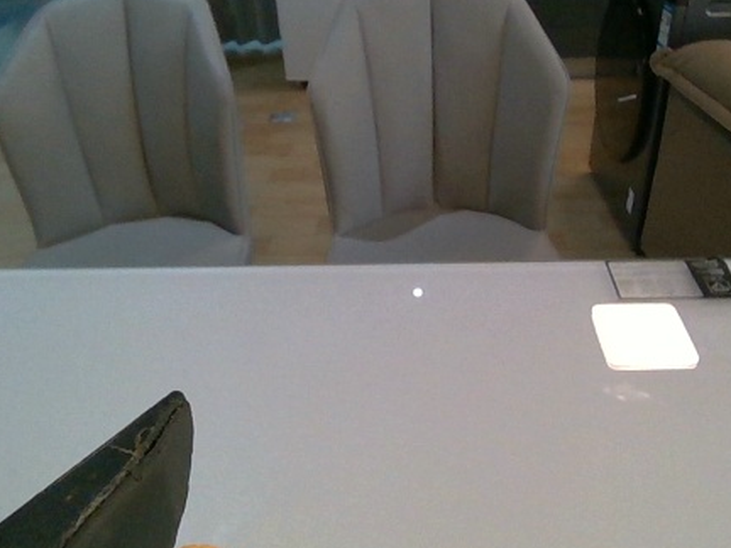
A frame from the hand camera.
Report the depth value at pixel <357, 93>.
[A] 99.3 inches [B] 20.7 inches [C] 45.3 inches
[C]
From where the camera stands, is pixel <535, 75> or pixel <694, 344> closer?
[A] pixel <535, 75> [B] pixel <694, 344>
[B]
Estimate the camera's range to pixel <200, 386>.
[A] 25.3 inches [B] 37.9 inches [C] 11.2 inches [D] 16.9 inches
[A]
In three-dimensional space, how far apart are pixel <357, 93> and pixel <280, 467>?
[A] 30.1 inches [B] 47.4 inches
[A]
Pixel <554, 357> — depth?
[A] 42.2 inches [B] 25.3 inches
[B]
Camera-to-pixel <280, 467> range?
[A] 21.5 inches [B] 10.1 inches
[A]
